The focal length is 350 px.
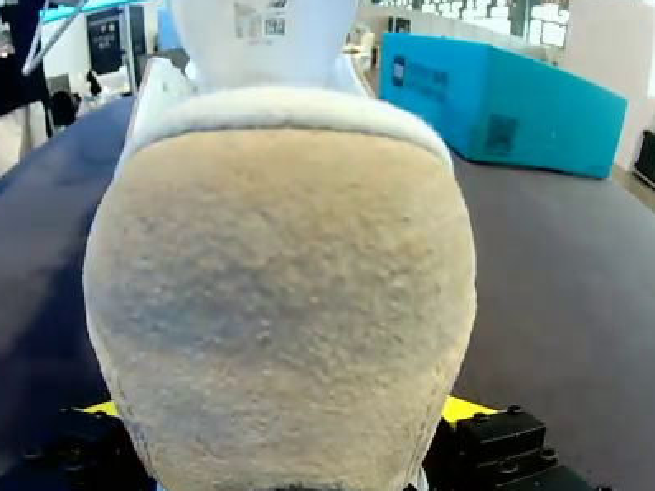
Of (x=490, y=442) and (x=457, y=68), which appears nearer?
(x=490, y=442)

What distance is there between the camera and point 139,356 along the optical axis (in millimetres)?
50

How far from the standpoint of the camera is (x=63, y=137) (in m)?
0.47

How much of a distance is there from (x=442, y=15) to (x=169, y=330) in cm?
765.2

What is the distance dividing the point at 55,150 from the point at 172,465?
56.0 cm

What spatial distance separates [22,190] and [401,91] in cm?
58.4

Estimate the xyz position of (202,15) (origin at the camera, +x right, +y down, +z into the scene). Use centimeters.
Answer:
(-4.7, -9.3, 10.9)

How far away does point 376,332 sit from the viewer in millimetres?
53

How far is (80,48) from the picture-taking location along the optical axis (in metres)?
3.05

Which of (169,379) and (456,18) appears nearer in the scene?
(169,379)

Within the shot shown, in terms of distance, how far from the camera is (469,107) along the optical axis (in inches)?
14.17

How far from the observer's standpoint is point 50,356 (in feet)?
0.42

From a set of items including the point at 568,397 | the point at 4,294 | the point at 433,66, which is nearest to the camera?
the point at 568,397

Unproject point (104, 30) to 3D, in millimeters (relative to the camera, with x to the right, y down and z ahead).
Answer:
(-2851, -2974, 3268)

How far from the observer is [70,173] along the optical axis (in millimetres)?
321

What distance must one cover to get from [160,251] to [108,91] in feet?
14.46

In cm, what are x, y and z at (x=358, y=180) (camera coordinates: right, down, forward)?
(0.5, -0.9, 4.9)

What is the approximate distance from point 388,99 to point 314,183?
0.63 m

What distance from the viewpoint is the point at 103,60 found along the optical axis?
11.357 feet

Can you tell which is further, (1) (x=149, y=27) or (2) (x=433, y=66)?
(1) (x=149, y=27)

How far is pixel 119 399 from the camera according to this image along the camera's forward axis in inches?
2.08

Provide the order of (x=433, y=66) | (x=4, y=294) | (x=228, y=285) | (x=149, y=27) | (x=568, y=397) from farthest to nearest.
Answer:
(x=149, y=27) > (x=433, y=66) > (x=4, y=294) > (x=568, y=397) > (x=228, y=285)

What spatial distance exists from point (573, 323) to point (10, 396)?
0.31m
